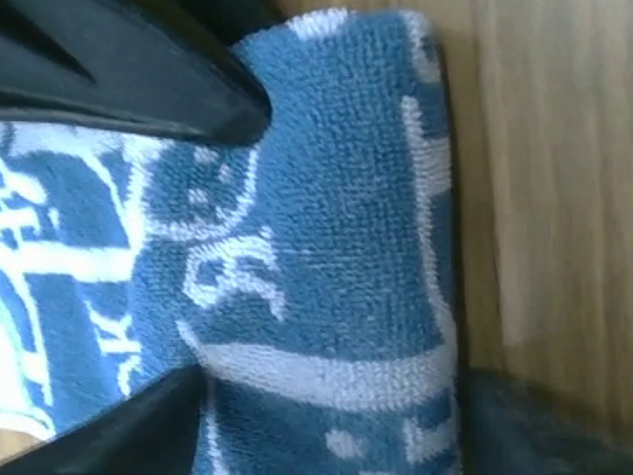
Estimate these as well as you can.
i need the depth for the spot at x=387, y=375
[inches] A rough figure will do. The depth is 5 inches.
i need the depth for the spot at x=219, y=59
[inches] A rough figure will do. The depth is 5 inches.
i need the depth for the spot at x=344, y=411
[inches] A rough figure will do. The depth is 5 inches.
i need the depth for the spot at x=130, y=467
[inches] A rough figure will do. The depth is 4 inches.
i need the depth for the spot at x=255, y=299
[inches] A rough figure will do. The depth is 5 inches.
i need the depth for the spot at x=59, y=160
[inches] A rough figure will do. The depth is 8 inches.
